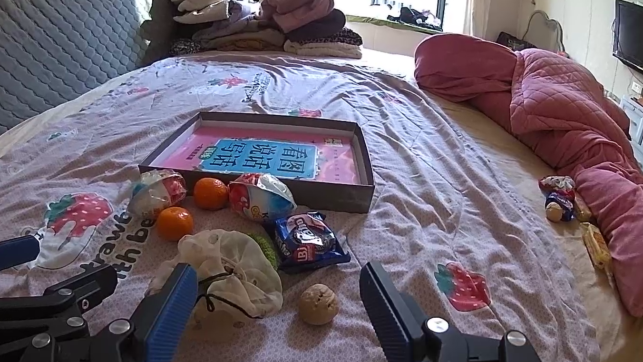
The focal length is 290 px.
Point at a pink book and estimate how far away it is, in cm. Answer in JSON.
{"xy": [331, 163], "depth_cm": 43.4}
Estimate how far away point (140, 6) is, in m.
1.063
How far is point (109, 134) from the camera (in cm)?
51.1
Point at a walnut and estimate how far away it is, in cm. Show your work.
Location: (318, 304)
Edge pixels: (297, 304), (338, 304)
Size in pixels = 338 - 297 = 41 px
Actual size ≈ 3.2 cm
Distance = focal length × actual size / size in pixels = 290 × 3.2 / 41 = 22.6 cm
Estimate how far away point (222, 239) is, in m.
0.219
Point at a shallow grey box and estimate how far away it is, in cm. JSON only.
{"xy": [360, 163], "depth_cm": 42.8}
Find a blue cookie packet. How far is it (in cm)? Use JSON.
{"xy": [310, 242], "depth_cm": 26.1}
